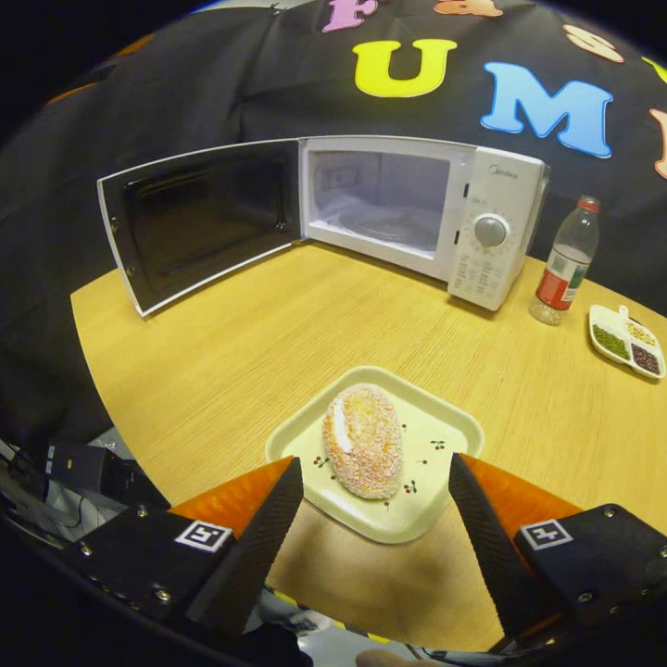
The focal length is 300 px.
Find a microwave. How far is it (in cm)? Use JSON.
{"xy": [494, 198], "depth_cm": 28.6}
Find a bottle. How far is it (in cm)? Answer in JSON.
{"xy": [564, 264], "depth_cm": 33.8}
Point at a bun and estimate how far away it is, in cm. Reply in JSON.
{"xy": [363, 441], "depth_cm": 19.5}
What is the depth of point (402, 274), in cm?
46.3
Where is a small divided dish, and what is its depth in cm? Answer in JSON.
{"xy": [626, 342], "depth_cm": 34.5}
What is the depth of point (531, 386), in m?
0.299
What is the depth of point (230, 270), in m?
0.421
